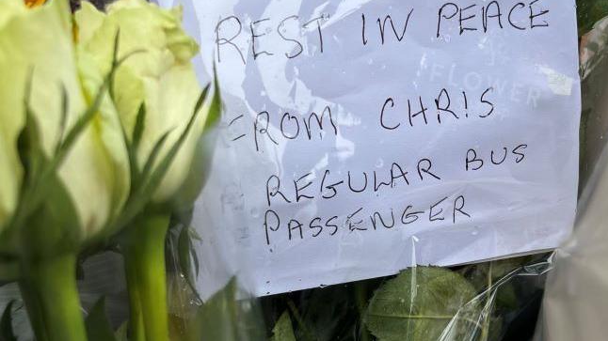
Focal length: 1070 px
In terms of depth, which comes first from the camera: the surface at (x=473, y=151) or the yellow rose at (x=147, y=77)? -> the yellow rose at (x=147, y=77)
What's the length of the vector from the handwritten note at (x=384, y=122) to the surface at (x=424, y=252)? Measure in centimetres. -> 5.4cm
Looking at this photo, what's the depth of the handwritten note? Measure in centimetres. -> 38.3cm
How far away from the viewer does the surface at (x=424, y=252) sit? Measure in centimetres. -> 40.2cm
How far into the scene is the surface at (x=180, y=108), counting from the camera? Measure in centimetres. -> 29.5cm
